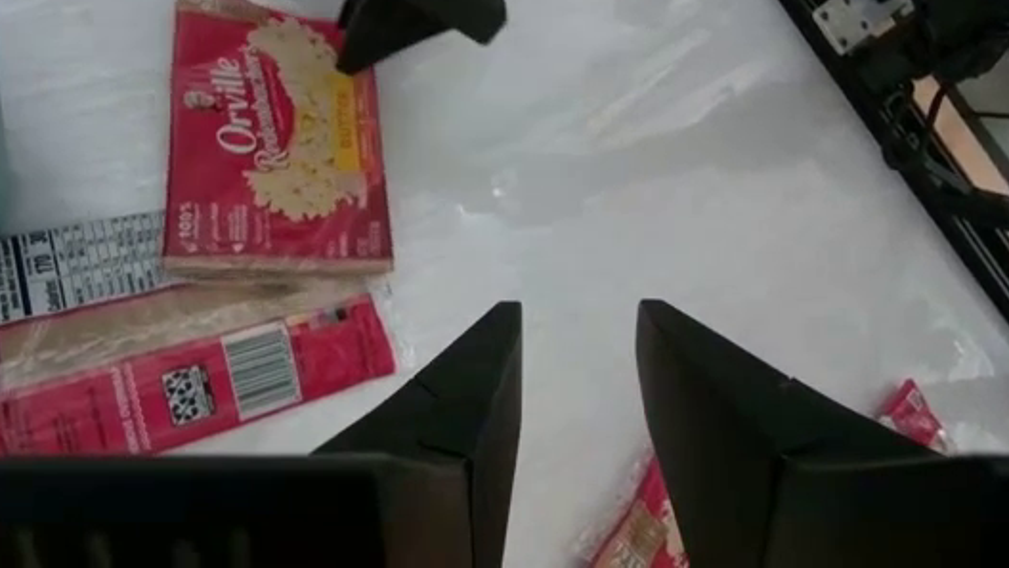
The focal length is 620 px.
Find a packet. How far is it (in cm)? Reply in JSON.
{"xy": [278, 213], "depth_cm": 29.6}
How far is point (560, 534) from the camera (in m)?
0.327
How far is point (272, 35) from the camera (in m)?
0.326
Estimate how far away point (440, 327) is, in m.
0.334
